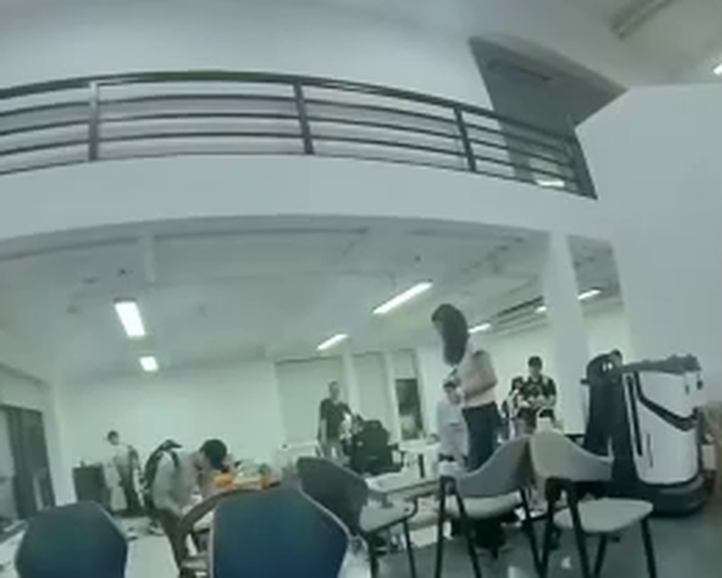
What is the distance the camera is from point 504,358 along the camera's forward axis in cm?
926.0

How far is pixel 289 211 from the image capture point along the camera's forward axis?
10.499ft

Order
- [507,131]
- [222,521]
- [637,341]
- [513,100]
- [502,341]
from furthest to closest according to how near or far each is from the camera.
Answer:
[502,341]
[513,100]
[507,131]
[637,341]
[222,521]

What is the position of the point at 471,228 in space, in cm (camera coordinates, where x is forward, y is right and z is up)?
(408.2, 103.2, 58.5)

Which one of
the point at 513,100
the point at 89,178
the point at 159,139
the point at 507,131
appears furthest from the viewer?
the point at 513,100

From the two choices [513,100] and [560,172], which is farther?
[513,100]

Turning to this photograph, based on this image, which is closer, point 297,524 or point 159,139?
point 297,524

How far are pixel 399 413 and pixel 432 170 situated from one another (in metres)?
5.150

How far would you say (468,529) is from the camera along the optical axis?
2003 millimetres

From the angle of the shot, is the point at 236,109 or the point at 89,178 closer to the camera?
the point at 89,178

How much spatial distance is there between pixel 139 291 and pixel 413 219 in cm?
294.8

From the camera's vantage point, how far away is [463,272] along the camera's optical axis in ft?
19.797

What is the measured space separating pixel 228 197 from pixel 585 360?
140.50 inches

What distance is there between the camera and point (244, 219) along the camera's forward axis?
3.096 metres

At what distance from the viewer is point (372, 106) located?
415.3 centimetres

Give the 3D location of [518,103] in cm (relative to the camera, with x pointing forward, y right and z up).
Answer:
(726.2, 268.5, 321.4)

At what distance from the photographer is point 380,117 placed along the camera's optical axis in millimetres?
4208

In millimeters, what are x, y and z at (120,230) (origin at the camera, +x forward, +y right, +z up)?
(2731, -1662, 492)

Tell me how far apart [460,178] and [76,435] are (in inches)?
255.75

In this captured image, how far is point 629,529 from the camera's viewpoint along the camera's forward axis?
259.7 centimetres

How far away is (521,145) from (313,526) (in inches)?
197.97

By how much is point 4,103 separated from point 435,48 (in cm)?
463.9

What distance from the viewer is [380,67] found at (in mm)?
4656
